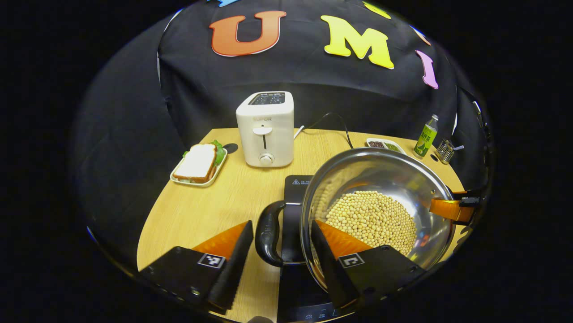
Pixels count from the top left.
Where in the image do you see the white toaster, and how far from the camera (in inches)? Answer: (265, 130), 10.8 in
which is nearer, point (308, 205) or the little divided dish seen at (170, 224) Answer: Not in frame
Find the black induction cooktop. Give the pixel, then the depth in inches. Answer: (295, 189), 9.8 in
distance from point (379, 76) to point (191, 210), in inches? Answer: 33.1
Where in the image do you see the plated sandwich, and how far from the camera (in inches)? Answer: (199, 163), 11.6 in
What is the true 3D distance from point (193, 126) to point (307, 117), in inches? Answer: 20.6
